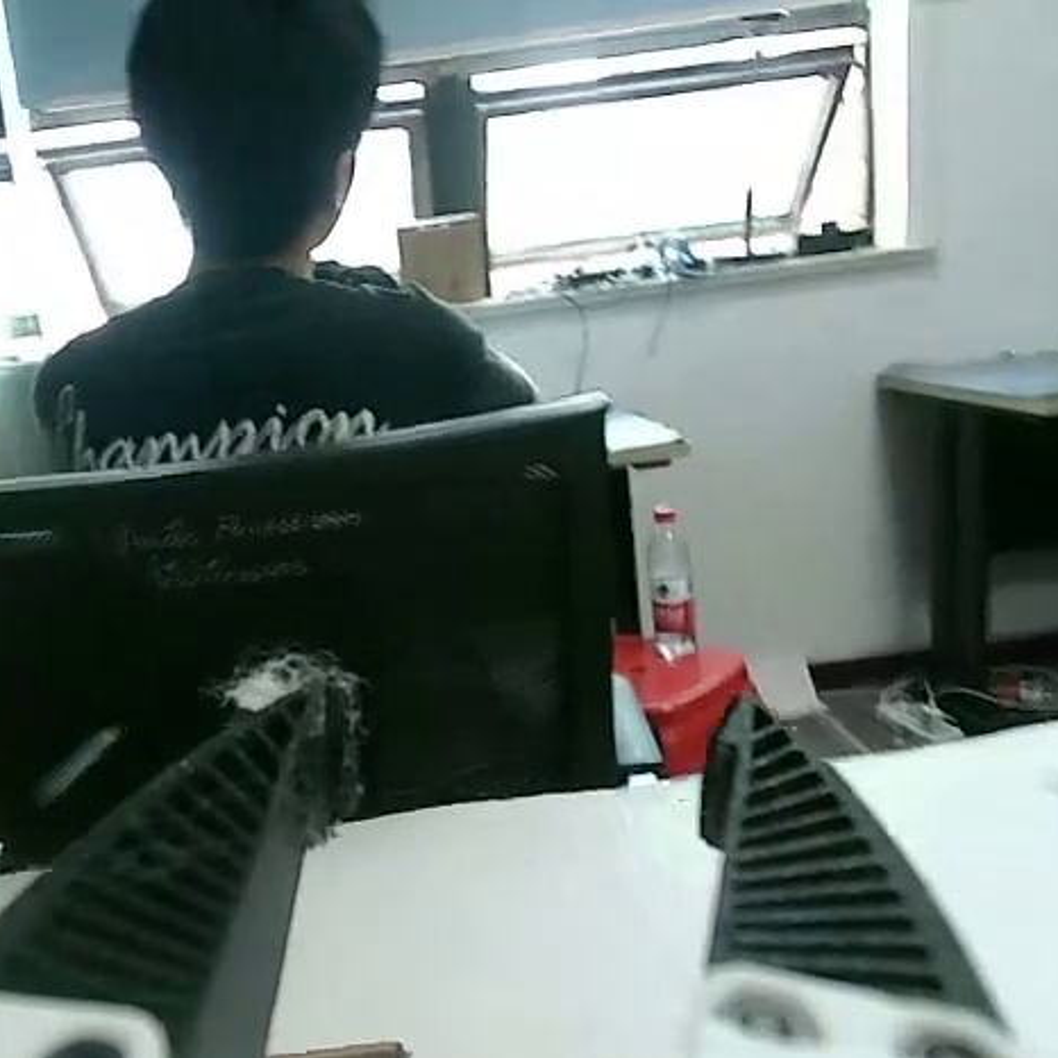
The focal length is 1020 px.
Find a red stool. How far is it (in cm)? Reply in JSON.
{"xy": [695, 693], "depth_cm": 146.1}
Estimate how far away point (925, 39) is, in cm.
197.0
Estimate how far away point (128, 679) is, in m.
0.695
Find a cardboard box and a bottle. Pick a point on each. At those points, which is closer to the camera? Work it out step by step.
Cardboard box: at (443, 250), depth ≈ 199.5 cm
Bottle: at (670, 568), depth ≈ 154.1 cm
Comparison: 154.1 < 199.5
Closer: bottle
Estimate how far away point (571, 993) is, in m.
0.389
